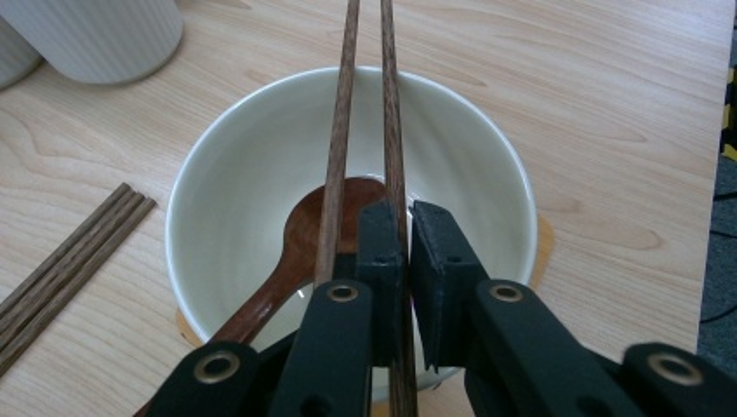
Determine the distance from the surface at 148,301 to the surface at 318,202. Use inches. 3.8 inches
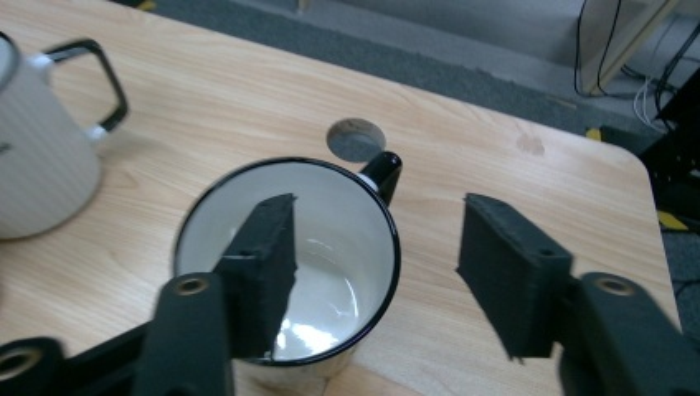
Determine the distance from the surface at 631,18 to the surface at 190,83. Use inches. 53.4 inches
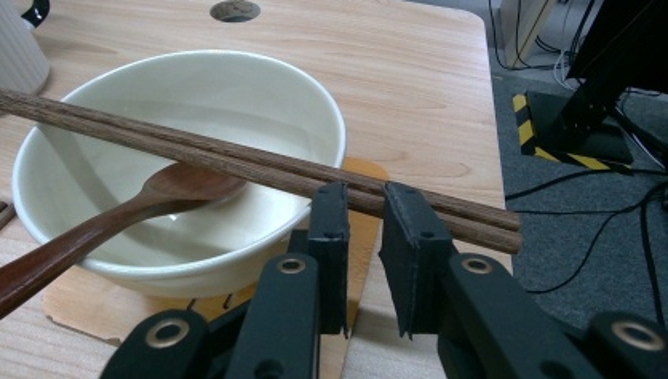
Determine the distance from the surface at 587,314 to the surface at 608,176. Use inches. 19.4 inches
